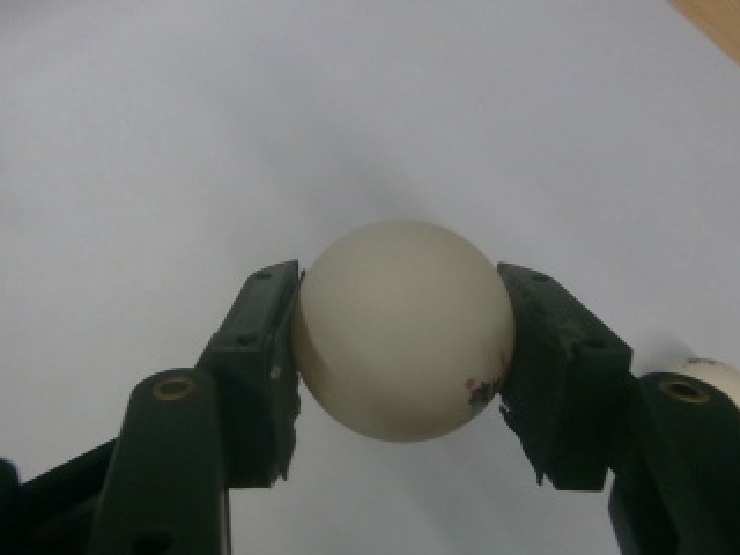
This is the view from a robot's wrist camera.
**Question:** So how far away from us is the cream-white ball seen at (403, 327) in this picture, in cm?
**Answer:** About 6.9 centimetres

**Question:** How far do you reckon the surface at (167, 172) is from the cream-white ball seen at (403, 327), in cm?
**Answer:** About 20.5 centimetres

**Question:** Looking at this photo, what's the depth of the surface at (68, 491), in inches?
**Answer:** About 2.5 inches

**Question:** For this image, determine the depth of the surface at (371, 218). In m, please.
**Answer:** About 0.245 metres

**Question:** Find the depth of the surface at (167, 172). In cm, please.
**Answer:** About 23.7 centimetres

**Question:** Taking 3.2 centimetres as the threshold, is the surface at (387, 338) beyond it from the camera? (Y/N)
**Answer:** Y

